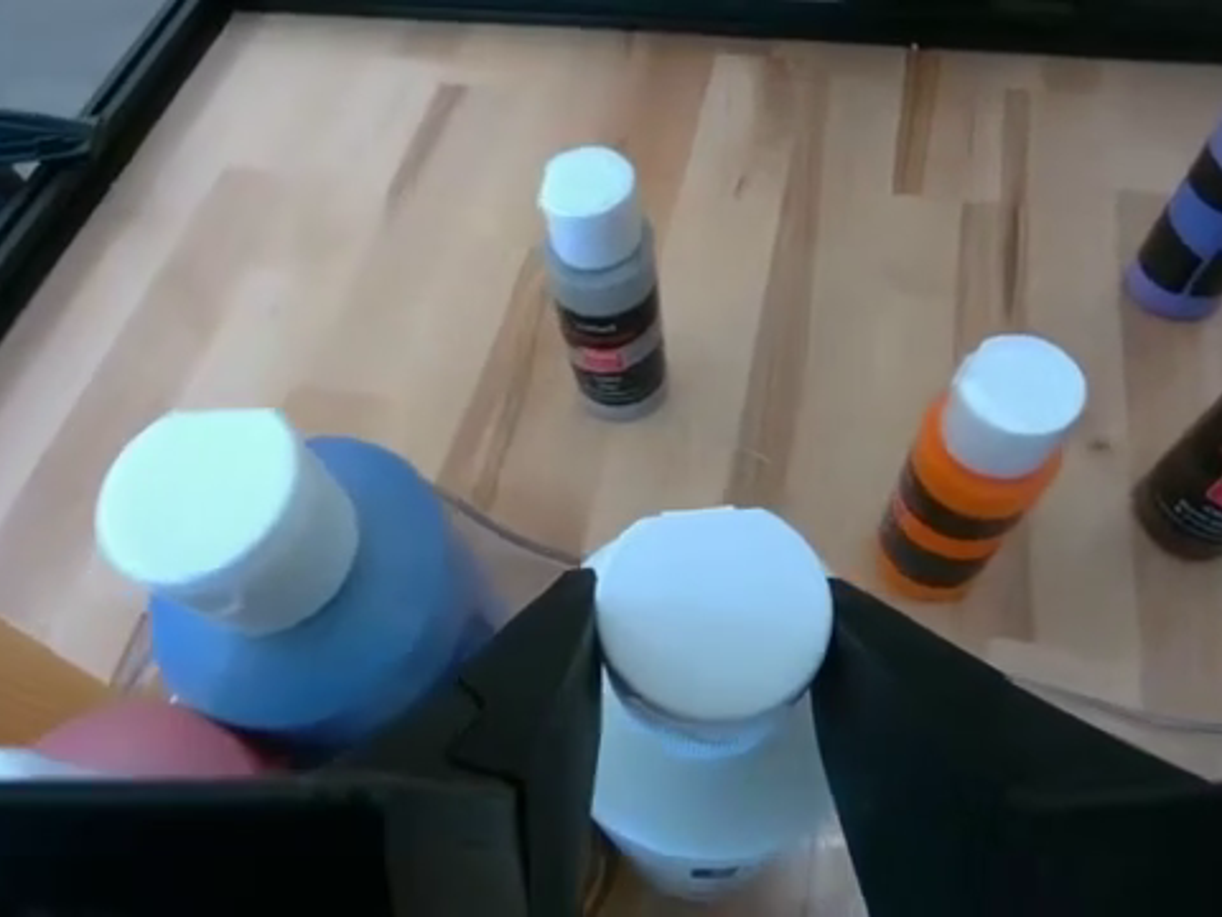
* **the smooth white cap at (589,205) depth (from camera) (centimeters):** 21.9
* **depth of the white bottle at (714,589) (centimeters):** 9.2
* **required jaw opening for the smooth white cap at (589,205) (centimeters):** 2.5
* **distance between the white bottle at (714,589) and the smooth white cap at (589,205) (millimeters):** 153
